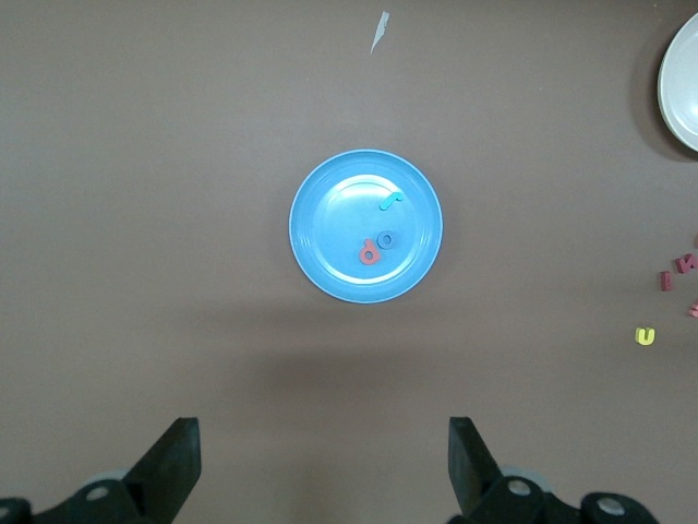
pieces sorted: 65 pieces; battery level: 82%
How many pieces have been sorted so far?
65 pieces
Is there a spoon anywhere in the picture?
No, there isn't one.
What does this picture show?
A top-down view of a plain greyish-brown surface with small colourful letter and number shapes, some of them on a round dish, another dish partly in view, and dark gripper fingers at the bottom edge.
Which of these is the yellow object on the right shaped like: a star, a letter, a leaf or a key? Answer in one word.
Letter
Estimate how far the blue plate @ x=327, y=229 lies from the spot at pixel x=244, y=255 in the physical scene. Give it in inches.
Approx. 4.6 inches.
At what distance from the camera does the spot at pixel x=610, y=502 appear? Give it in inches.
Approx. 3.8 inches.
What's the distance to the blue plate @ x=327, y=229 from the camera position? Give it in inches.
Approx. 22.1 inches.
